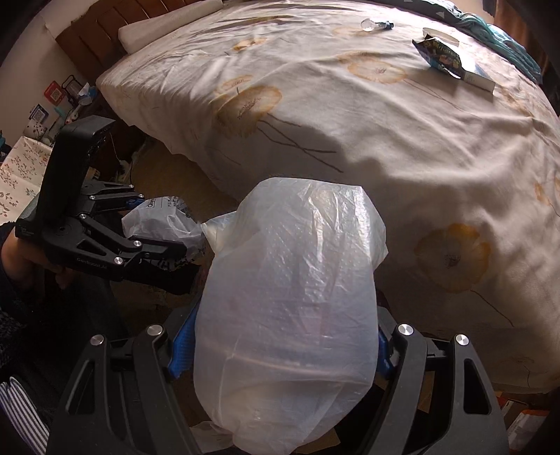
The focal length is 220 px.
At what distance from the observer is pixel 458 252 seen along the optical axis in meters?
0.115

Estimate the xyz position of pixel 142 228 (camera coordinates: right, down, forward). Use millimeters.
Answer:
(-123, -4, 171)

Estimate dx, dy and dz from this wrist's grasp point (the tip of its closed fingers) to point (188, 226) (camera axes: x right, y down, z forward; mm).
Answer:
(-83, -42, 60)

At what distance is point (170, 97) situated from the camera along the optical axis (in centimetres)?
26.4

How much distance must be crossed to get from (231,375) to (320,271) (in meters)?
0.049

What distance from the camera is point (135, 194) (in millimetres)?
210

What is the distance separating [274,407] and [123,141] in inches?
57.19

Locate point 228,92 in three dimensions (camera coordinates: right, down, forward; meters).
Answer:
(-0.057, -0.164, 0.209)

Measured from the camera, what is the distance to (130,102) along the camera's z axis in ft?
1.349

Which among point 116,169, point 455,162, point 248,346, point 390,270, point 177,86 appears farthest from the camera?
point 116,169

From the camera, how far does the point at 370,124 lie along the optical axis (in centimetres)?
15.0

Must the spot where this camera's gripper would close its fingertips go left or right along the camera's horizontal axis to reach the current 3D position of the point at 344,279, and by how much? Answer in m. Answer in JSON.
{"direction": "right", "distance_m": 0.024}

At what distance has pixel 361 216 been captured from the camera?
9.0 centimetres

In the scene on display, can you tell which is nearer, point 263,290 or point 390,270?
point 263,290

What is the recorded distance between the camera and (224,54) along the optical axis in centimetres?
27.3

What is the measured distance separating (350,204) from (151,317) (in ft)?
2.988

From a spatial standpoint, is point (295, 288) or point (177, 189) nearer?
point (295, 288)

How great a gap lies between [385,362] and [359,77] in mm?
249

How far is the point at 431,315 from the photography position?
0.192 metres

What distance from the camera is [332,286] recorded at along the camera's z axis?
0.240 feet

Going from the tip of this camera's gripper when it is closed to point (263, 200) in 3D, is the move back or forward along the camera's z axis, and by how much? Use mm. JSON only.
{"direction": "back", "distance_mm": 30}

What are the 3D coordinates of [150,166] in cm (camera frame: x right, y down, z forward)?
(-70.7, -37.3, 102.1)

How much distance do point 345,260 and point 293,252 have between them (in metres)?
0.020

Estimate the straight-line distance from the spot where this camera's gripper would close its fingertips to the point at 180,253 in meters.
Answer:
0.105

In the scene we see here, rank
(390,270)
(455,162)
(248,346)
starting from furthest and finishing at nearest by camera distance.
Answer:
(390,270)
(455,162)
(248,346)

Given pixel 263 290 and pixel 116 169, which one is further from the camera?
pixel 116 169

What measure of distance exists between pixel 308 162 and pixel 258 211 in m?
0.098
